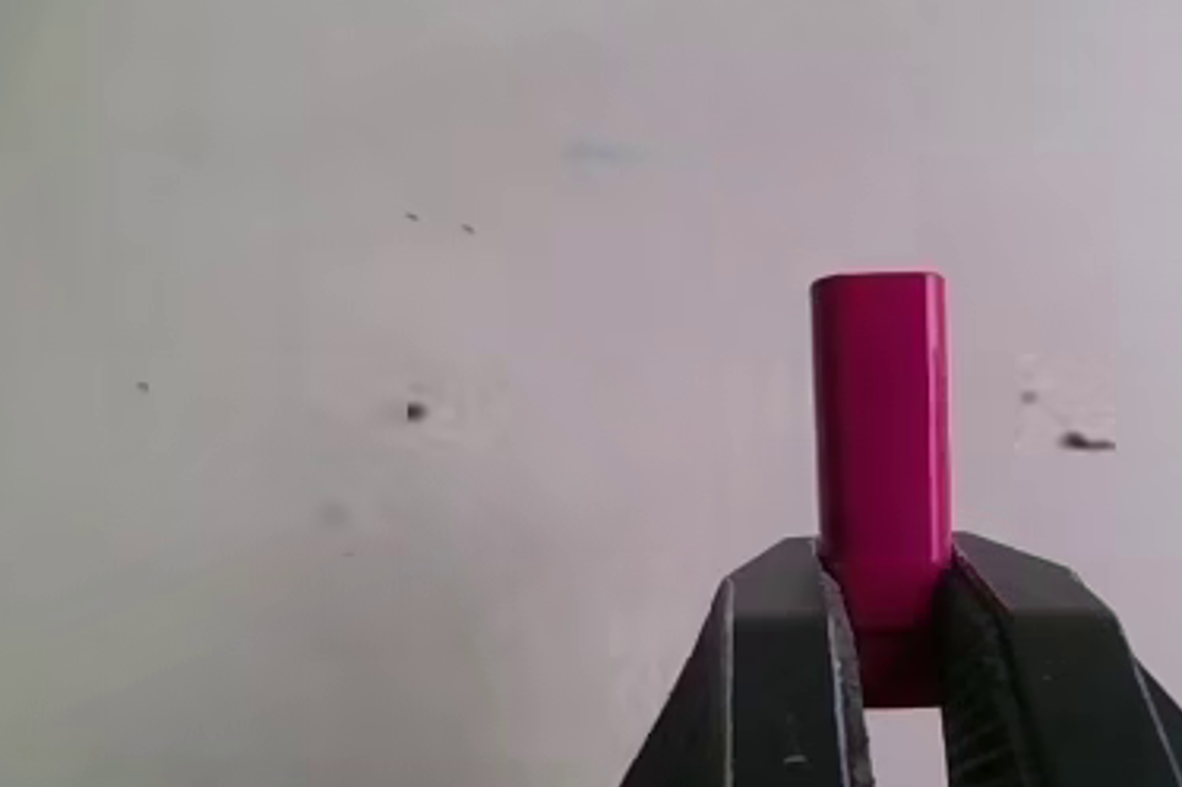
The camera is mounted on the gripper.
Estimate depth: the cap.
94 mm or so.
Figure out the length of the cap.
It's about 32 mm long.
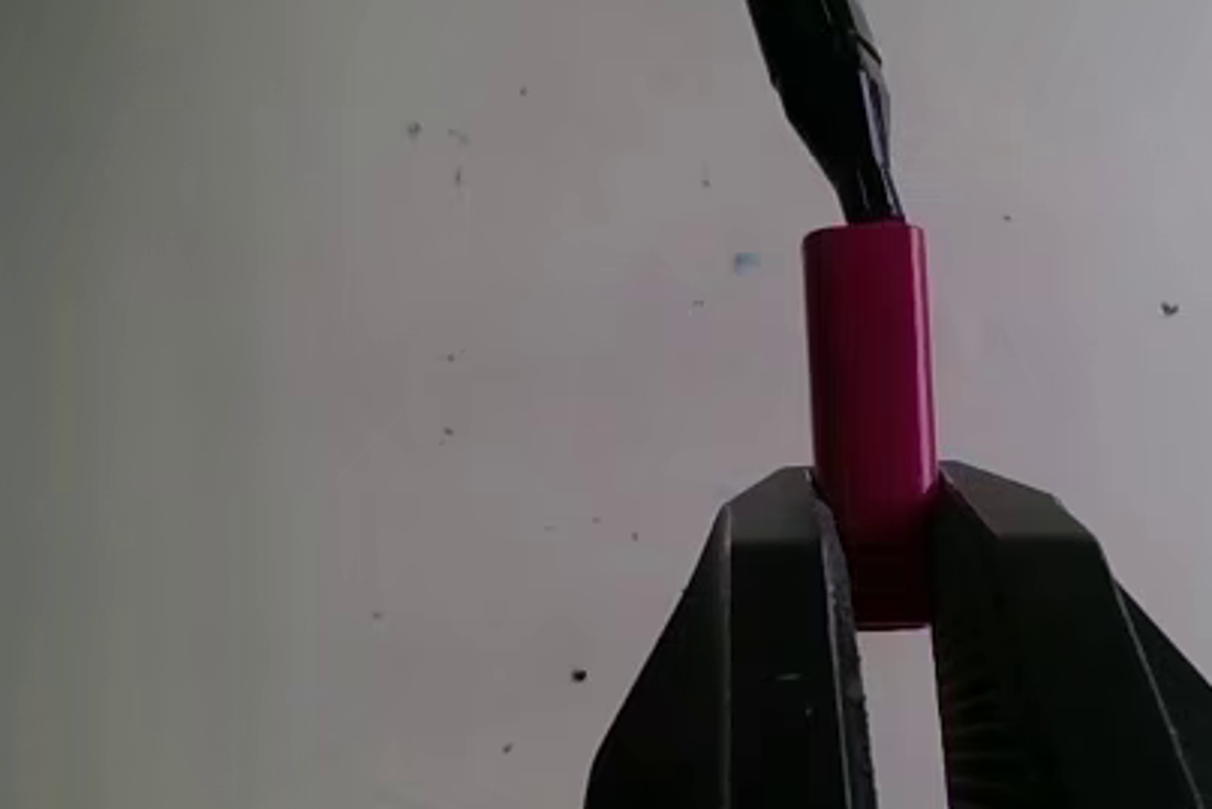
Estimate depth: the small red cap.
98 mm or so.
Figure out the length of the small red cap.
It's about 34 mm long.
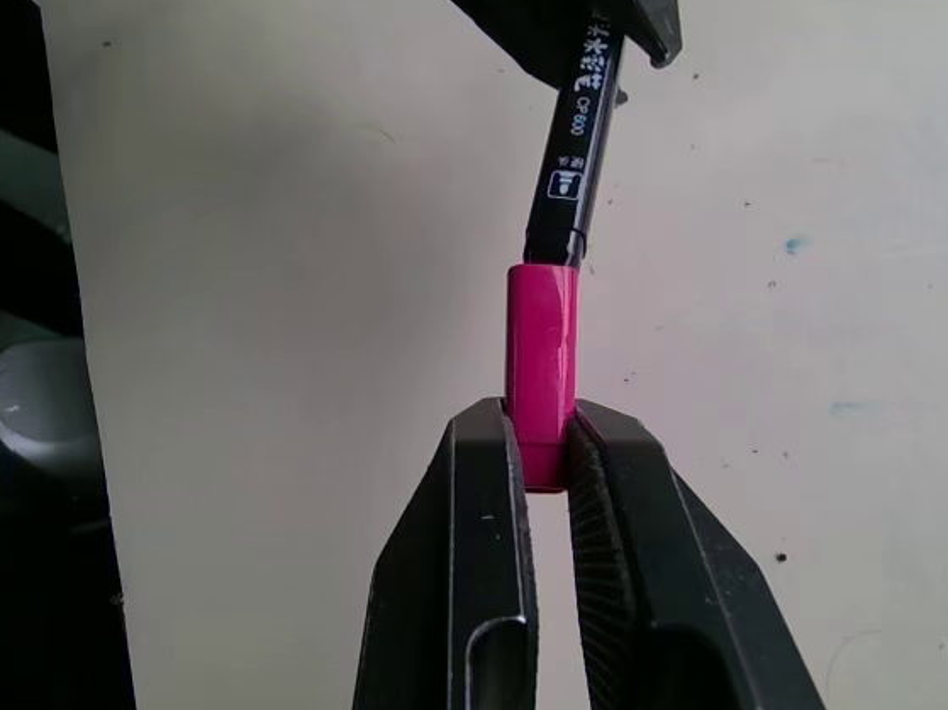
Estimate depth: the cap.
98 mm or so.
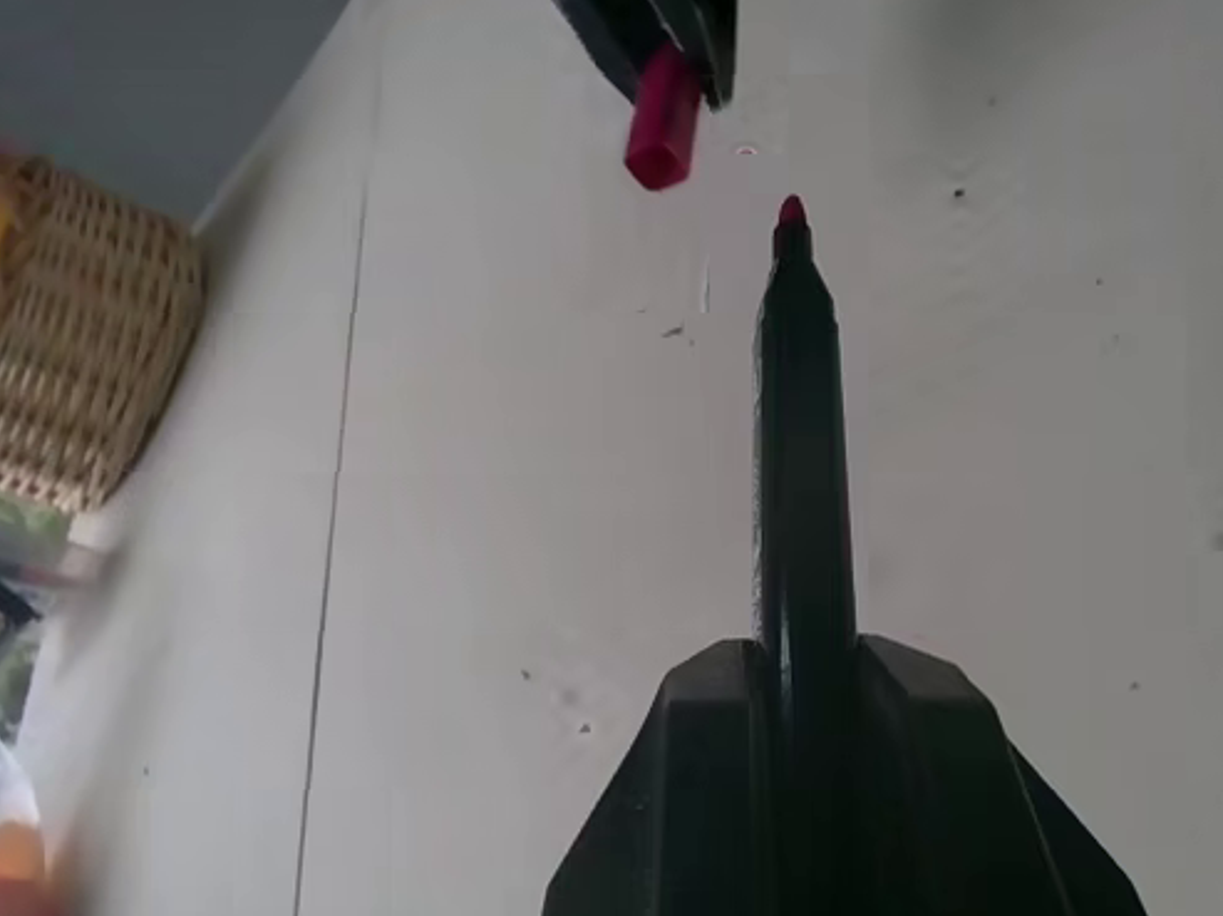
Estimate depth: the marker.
96 mm or so.
